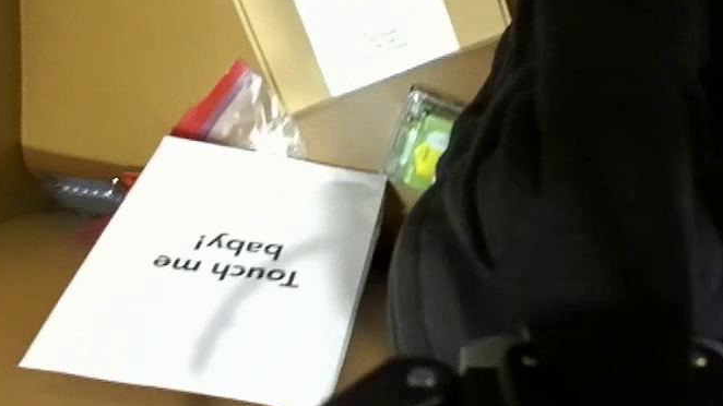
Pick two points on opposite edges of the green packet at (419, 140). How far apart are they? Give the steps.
Real span ≈ 9.5 cm
Opposite edges: (402, 186), (437, 95)
Span in the image = √((437 - 402)² + (186 - 95)²) = 97 px
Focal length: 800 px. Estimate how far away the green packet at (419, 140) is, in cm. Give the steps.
Distance = focal length · real span / span in the image = 800 · 9.5 / 97 = 78.4 cm
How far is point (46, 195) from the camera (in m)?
0.88
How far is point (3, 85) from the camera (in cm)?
81.8
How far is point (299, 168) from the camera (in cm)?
79.8
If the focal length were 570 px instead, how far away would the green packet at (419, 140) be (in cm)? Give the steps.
Distance = focal length · real span / span in the image = 570 · 9.5 / 97 = 55.8 cm
